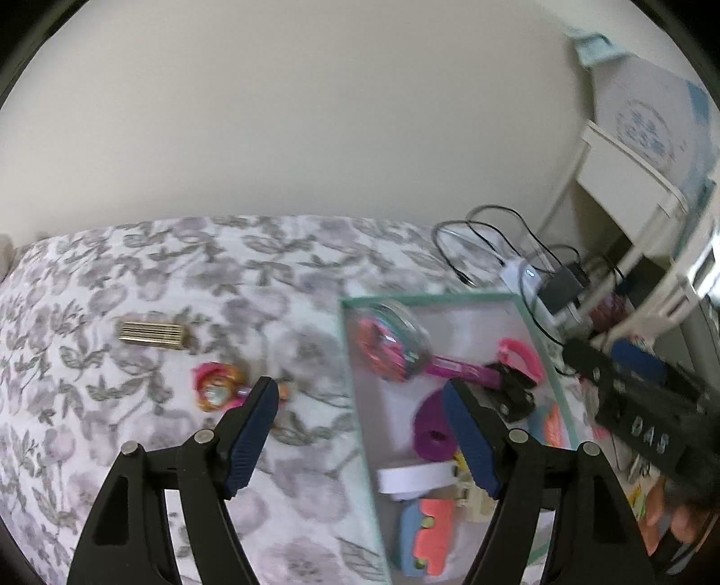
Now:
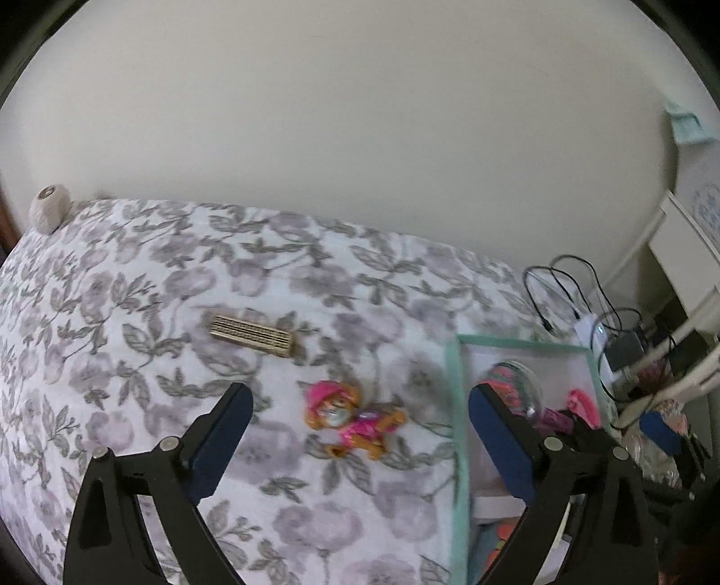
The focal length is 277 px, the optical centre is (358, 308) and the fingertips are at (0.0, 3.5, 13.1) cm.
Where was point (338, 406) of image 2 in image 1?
[218, 385]
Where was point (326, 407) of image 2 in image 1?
[207, 388]
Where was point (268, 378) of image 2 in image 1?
[169, 371]
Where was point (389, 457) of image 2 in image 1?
[282, 434]
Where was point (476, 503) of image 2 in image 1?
[381, 477]
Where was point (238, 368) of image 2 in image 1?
[144, 366]
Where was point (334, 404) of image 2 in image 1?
[214, 384]
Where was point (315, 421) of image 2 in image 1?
[204, 404]
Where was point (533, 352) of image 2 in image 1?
[443, 306]
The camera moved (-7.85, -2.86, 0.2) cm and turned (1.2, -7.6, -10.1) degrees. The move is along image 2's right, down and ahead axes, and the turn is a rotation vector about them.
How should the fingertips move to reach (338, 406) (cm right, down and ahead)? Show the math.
In image 1: (218, 385)
Lens distortion: too large to triangulate
Estimated depth: about 20.2 cm
Right of the camera: about -1.5 cm
Down from the camera: about 7.4 cm
Offset = (right, down, depth) - fingertips = (-1.5, 7.4, 20.2) - (0.0, 3.5, 13.1) = (-1.5, 3.9, 7.1) cm
Is that point where the fingertips would close? no
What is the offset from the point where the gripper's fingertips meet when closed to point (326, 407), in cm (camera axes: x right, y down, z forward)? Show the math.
In image 1: (207, 388)
Lens distortion: too large to triangulate
Estimated depth: about 20.1 cm
Right of the camera: about -2.5 cm
Down from the camera: about 7.5 cm
Offset = (right, down, depth) - fingertips = (-2.5, 7.5, 20.1) - (0.0, 3.5, 13.1) = (-2.5, 4.0, 7.0) cm
Is that point where the fingertips would close? no
